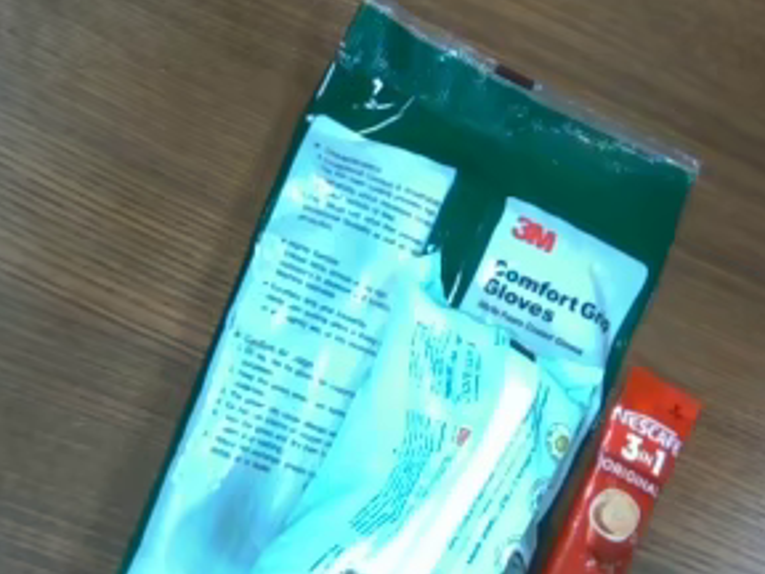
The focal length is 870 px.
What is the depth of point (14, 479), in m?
0.269
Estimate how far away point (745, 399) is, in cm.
32.3
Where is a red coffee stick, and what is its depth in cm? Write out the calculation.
Location: (649, 421)
Opposite edges: (567, 526), (631, 554)
Size in the image = √((631 − 567)² + (554 − 526)²) = 70 px
Real size ≈ 2.5 cm
Depth = focal length × real size ÷ size in the image = 870 × 2.5 ÷ 70 = 31.1 cm
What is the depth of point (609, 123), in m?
0.326
